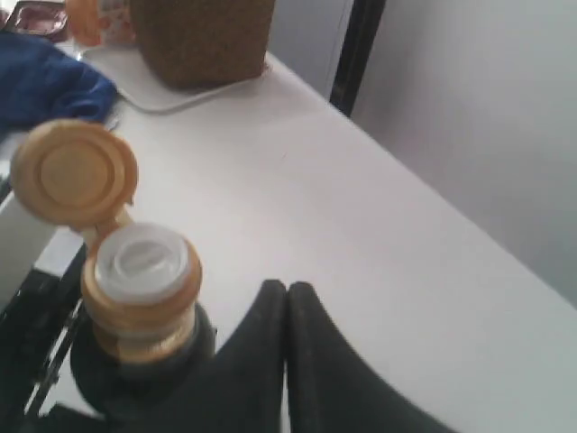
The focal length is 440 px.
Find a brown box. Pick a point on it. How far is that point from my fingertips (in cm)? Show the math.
Where the fingertips would meet: at (285, 315), depth ≈ 12.0 cm
Brown box: at (203, 36), depth ≈ 59.9 cm
Ahead = object depth − fingertip depth = 59.9 − 12.0 = 47.9 cm
Right of the fingertips ≈ -11.2 cm
Down from the fingertips ≈ -24.8 cm
Total distance = √(ahead² + right² + down²) = √(47.9² + (-11.2)² + (-24.8)²) = 55.1 cm
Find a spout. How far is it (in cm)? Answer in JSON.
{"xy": [141, 262], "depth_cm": 15.8}
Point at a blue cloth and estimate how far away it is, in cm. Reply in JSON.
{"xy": [46, 86], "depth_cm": 54.6}
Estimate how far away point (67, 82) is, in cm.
56.5
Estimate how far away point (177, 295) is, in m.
0.16
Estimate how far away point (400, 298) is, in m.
0.44
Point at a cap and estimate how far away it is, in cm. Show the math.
Pixel: (74, 170)
Edges: (62, 224), (86, 122)
Apparent size = √((86 − 62)² + (224 − 122)²) = 105 px
True size ≈ 3.7 cm
Depth = focal length × true size ÷ apparent size = 440 × 3.7 ÷ 105 = 15.5 cm
